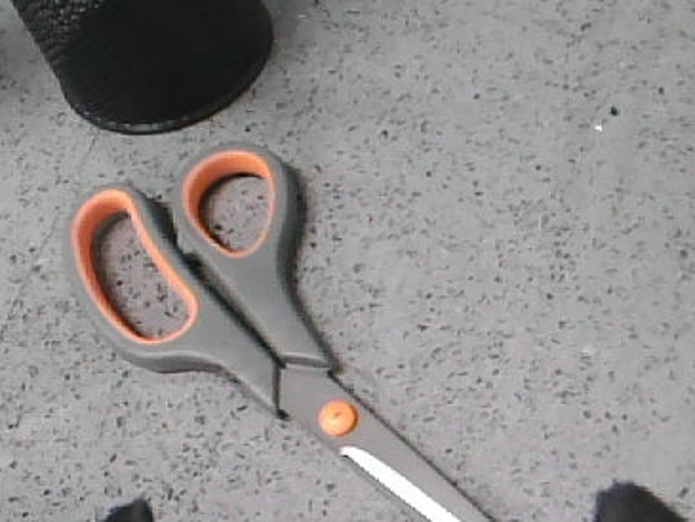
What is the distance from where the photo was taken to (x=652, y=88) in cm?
30.9

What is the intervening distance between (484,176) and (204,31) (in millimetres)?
109

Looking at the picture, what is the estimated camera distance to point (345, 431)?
9.89 inches

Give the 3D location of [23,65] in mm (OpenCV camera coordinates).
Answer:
(-127, -77, 380)

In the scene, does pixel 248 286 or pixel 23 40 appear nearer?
pixel 248 286

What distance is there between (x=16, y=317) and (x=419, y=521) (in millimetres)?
151

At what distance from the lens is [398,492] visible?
0.241 m

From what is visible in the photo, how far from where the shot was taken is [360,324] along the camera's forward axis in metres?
0.279

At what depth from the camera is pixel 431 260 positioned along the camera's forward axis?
0.942 ft

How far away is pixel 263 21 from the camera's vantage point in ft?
1.161

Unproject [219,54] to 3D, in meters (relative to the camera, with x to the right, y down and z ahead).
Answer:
(-0.045, -0.073, 0.336)

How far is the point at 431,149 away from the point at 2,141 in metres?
0.162

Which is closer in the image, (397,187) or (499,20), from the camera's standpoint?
(397,187)

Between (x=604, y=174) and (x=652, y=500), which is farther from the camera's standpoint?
(x=604, y=174)

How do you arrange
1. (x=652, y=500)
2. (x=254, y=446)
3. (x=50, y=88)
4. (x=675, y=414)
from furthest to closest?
1. (x=50, y=88)
2. (x=254, y=446)
3. (x=675, y=414)
4. (x=652, y=500)

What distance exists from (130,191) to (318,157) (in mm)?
64

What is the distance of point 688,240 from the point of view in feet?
0.893

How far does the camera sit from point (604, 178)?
11.49 inches

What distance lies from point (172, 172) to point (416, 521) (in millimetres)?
156

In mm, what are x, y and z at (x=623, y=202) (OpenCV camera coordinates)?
(85, -18, 285)

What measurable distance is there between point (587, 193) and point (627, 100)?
0.041 meters

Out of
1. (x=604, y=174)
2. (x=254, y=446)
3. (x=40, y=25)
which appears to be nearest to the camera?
(x=254, y=446)

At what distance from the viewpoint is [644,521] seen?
0.326ft
